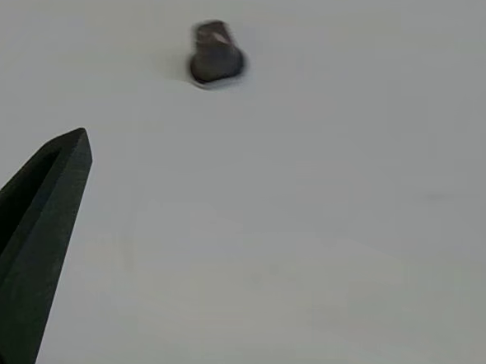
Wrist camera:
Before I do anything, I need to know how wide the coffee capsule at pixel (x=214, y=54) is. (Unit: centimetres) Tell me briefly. The estimated width of the coffee capsule at pixel (x=214, y=54) is 2.7 centimetres.
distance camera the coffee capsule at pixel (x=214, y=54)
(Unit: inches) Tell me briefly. In camera coordinates, the coffee capsule at pixel (x=214, y=54) has a depth of 11.1 inches.
